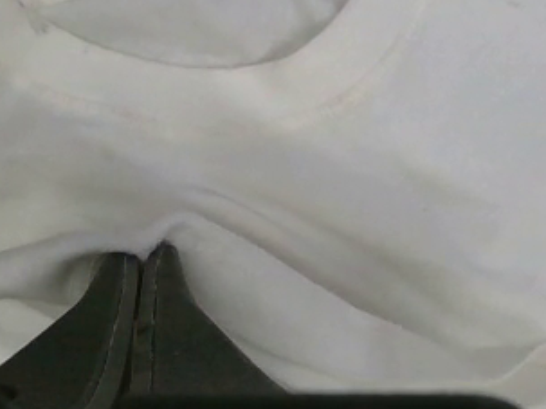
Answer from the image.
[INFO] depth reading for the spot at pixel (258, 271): 223 millimeters.
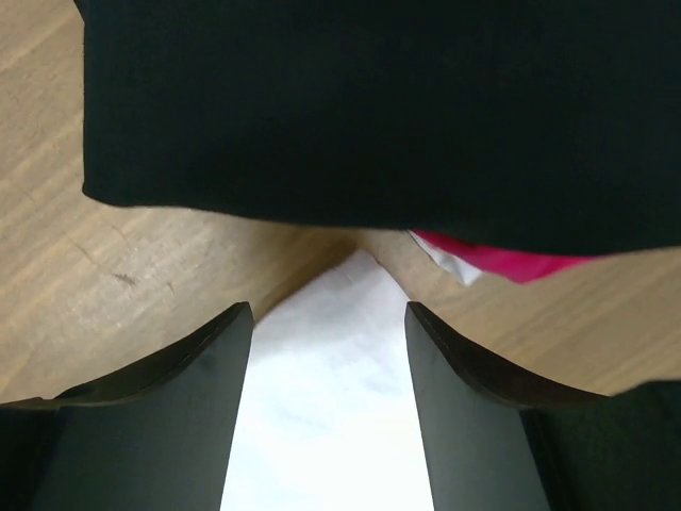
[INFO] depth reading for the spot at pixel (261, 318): 183 millimeters.
